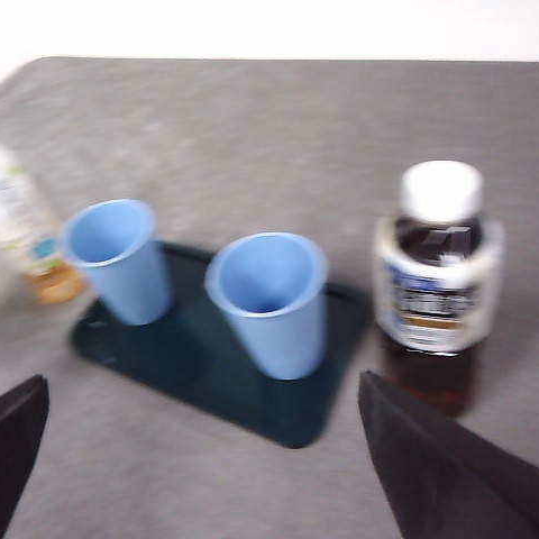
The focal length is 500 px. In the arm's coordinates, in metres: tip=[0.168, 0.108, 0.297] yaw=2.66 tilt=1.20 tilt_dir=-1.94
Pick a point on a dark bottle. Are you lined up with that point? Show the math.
Dark bottle: at (434, 288)
Spot straight below the gripper: below the image
Offset right in the image ≈ 0.092 m
Offset up in the image ≈ 0.119 m
Image right, in the arm's axes = (cos(yaw), sin(yaw)) = (cos(2.66), sin(2.66)) = (-0.886, 0.463)
Image up, in the arm's axes = (-sin(yaw), cos(yaw)) = (-0.463, -0.886)
Move = offset right × image right + offset up × image up = 0.092 × (-0.886, 0.463) + 0.119 × (-0.463, -0.886) = (-0.137, -0.063) m
Target = tip + move = (0.168, 0.108) + (-0.137, -0.063) = (0.031, 0.045) m
Distance to move = √((-0.137)² + (-0.063)²) = 0.151 m
Lined up (within 0.02 m)? 0.151 ≥ 0.02, so no
